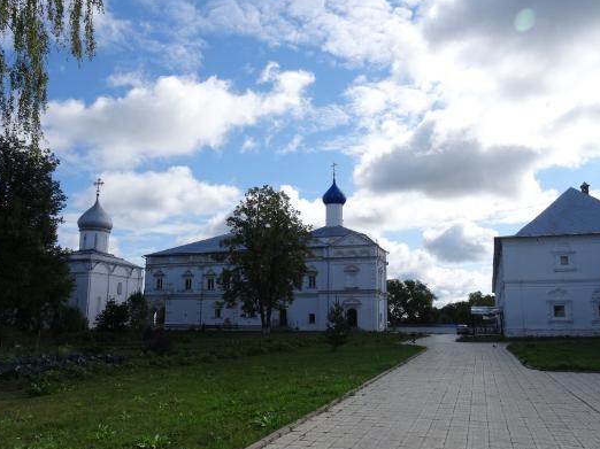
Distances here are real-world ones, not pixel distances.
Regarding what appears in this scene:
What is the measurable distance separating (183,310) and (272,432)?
62.2 m

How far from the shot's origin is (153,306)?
219 feet

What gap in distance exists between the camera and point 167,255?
6979 cm

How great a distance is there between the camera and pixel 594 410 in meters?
9.56

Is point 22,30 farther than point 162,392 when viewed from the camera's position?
No

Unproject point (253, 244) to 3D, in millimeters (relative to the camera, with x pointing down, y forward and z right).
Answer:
(1364, 38997, -3222)

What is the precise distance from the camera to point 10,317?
3572cm

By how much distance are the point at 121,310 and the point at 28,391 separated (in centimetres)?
2520

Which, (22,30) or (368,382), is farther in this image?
(368,382)

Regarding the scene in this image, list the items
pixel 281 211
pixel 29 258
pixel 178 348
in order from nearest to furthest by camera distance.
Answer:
pixel 178 348, pixel 29 258, pixel 281 211

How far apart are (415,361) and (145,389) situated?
1116 cm

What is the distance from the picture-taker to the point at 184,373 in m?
16.7

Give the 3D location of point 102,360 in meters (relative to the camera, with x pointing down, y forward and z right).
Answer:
(4.63, 19.15, -6.72)

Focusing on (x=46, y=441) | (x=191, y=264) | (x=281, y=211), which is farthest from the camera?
(x=191, y=264)

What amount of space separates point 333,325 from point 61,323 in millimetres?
23671

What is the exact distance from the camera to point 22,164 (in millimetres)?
35396

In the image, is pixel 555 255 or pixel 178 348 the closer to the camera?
pixel 178 348

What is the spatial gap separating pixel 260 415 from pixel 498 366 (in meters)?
11.6

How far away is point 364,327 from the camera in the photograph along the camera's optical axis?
59104 mm

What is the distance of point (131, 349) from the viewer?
24954 millimetres

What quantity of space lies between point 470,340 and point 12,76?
34714 millimetres

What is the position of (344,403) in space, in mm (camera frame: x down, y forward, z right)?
(3424, 10635, 845)

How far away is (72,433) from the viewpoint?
7.99m
